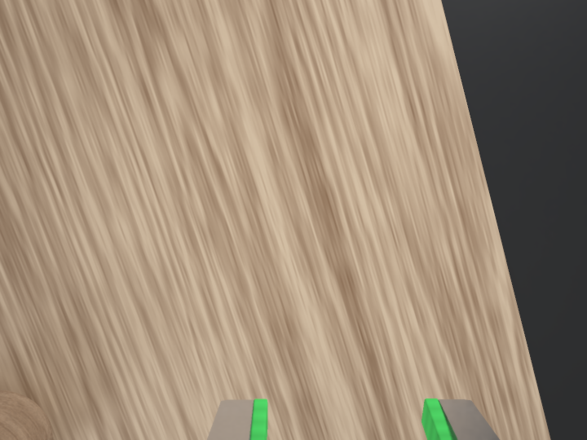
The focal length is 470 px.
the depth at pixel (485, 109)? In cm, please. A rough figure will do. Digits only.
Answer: 16
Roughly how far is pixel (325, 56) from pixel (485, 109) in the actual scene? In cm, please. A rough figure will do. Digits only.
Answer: 6
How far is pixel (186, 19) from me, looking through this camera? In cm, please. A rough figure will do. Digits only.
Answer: 15
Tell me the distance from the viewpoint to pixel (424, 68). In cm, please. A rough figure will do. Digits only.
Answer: 16
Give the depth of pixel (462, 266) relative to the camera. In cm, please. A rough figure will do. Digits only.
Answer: 17
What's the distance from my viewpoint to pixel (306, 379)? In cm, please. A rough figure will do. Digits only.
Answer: 17
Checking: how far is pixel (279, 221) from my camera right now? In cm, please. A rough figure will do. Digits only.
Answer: 16
